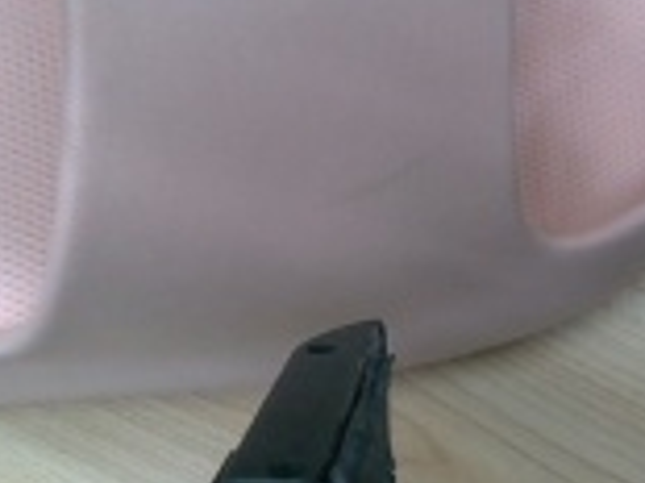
Operator: What distance separates point [39, 93] from point [605, 72]?
(A) 1.9 inches
(B) 4.4 inches
(C) 2.9 inches
Robot: B
Operator: How much larger is the depth of point [405, 268] than that of point [355, 356]?
(A) 2.2 inches
(B) 3.7 inches
Robot: A
Operator: depth from camera for point [605, 72]
(A) 7.3 inches
(B) 3.5 inches
Robot: A
Operator: What is the depth value of point [172, 326]?
(A) 13.9 inches
(B) 30.3 inches
(C) 66.3 inches
(D) 6.3 inches
Robot: D
